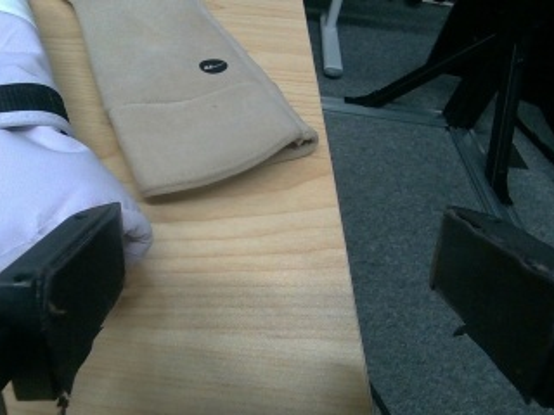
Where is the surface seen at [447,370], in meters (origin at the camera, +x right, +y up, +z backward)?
(0.335, -0.325, -0.778)

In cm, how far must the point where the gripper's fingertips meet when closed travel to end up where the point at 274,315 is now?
3.0

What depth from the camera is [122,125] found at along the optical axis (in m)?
0.160

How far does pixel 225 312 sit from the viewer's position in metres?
0.122

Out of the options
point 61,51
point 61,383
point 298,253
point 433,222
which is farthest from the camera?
point 433,222

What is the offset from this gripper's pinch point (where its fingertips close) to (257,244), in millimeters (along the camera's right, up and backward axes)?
(-5, -6, -29)

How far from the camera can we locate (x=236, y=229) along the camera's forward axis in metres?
0.145

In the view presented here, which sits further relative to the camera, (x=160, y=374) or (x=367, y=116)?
(x=367, y=116)

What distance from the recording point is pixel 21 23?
5.58 inches

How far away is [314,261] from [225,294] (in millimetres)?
36

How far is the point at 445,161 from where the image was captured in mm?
1212

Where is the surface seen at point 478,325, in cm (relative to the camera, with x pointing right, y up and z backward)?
(4.2, -2.5, -8.4)

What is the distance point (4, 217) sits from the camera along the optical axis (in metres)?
0.085

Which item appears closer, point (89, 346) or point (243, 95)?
point (89, 346)

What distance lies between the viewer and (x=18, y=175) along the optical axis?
90 mm

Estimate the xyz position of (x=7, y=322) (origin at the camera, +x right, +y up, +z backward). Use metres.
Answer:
(-0.043, -0.019, -0.056)

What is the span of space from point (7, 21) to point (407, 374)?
2.684 ft

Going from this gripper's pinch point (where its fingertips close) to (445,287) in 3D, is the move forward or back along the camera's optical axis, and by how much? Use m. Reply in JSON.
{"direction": "back", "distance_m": 0.019}

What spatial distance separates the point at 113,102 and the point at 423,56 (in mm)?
1759

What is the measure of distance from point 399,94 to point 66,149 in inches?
51.73

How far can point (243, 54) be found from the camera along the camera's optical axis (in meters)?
0.208

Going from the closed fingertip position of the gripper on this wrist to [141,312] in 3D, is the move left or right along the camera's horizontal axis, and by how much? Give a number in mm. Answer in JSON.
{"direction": "left", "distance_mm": 41}

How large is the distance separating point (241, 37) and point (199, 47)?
5.4cm

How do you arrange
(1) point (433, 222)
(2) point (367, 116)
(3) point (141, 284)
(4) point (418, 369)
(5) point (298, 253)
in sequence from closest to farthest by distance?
(3) point (141, 284)
(5) point (298, 253)
(4) point (418, 369)
(1) point (433, 222)
(2) point (367, 116)

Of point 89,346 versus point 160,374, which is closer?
point 89,346

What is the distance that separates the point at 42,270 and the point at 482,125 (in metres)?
1.524

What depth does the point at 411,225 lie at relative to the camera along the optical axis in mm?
1011
